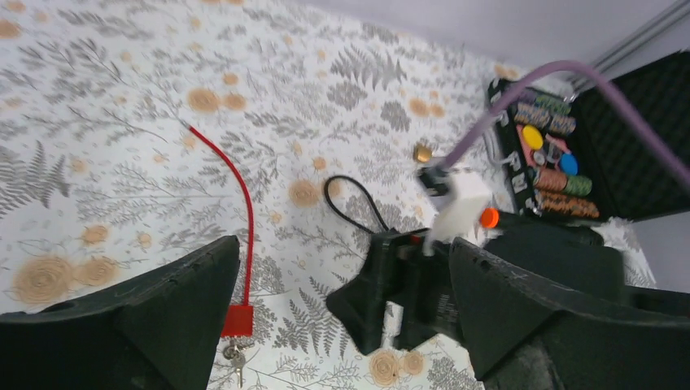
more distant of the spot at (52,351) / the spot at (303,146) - The spot at (303,146).
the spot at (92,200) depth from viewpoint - 36.6 centimetres.
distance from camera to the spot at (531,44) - 77.0 centimetres.
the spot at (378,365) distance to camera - 41.6 centimetres.
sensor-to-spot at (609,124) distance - 71.4 centimetres.
